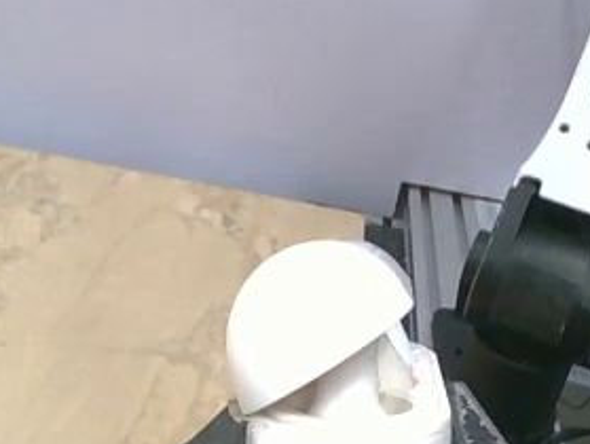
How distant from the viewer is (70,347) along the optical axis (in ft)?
1.648

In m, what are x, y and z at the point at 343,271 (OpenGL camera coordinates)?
(0.006, -0.006, -0.100)

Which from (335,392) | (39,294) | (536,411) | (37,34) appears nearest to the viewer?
(335,392)

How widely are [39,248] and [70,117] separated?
0.596ft

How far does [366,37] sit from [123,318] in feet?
0.999

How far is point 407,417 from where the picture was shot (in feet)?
0.295

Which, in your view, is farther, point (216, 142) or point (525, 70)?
point (216, 142)

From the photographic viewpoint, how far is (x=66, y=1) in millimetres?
686

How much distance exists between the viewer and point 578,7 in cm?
64.8

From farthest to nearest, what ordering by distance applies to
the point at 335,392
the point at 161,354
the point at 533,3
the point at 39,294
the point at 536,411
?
1. the point at 533,3
2. the point at 39,294
3. the point at 161,354
4. the point at 536,411
5. the point at 335,392

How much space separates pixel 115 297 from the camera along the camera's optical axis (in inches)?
21.66

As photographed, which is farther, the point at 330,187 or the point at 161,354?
the point at 330,187

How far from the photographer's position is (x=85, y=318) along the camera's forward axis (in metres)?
0.528

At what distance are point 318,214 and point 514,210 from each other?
296mm

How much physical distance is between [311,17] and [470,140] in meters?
0.170

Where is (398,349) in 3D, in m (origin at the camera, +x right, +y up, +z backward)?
(0.013, -0.015, -0.098)

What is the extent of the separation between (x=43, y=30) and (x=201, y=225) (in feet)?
0.686

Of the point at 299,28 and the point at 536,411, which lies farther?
the point at 299,28

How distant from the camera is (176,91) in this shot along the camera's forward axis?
71.4 cm

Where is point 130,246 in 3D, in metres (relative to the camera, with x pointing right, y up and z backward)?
(-0.115, -0.018, -0.605)

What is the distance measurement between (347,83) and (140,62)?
0.557 feet

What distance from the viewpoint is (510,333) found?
411mm

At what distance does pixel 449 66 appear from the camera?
684mm
